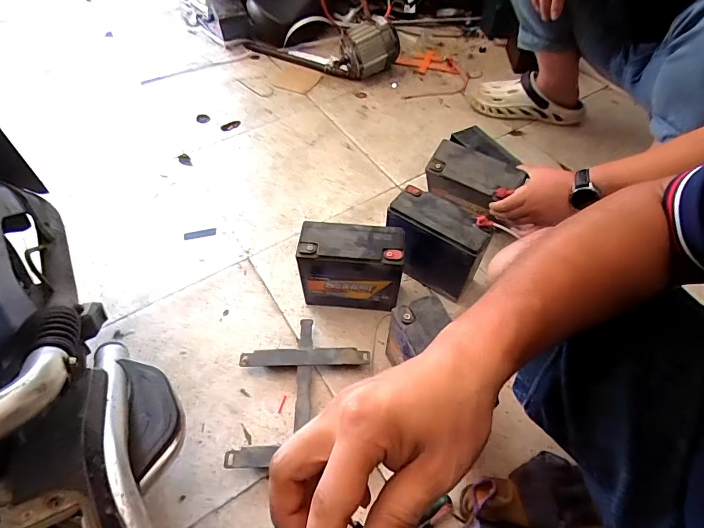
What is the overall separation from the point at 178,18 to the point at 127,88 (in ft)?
1.438

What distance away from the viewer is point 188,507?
593mm

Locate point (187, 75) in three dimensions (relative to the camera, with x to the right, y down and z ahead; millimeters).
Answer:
(-527, -604, 1272)

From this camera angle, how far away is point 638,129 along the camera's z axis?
1.106m

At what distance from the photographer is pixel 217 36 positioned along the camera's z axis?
53.50 inches

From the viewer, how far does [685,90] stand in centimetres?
65.5

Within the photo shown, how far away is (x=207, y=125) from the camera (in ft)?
3.745

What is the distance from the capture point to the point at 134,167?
1029 millimetres

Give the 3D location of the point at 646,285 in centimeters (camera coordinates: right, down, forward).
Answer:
(23.1, 1.7, 31.2)

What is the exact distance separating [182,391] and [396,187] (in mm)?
651

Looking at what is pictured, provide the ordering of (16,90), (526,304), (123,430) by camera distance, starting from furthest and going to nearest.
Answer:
1. (16,90)
2. (123,430)
3. (526,304)

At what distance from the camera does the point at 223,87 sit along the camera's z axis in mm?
1228

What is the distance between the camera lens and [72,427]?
38.9 centimetres

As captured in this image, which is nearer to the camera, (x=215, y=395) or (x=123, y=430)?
(x=123, y=430)

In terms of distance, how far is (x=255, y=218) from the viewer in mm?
925

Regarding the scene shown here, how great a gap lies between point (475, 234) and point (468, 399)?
0.498 m

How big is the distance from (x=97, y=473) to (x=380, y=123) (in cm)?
101.3

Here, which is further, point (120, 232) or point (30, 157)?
point (30, 157)

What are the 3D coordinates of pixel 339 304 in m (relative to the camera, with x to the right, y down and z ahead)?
(-0.024, 0.081, 0.792)

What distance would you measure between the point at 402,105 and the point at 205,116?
0.577 metres

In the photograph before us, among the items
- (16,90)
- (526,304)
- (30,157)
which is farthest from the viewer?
(16,90)

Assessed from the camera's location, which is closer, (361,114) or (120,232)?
(120,232)

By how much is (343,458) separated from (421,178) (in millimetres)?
871
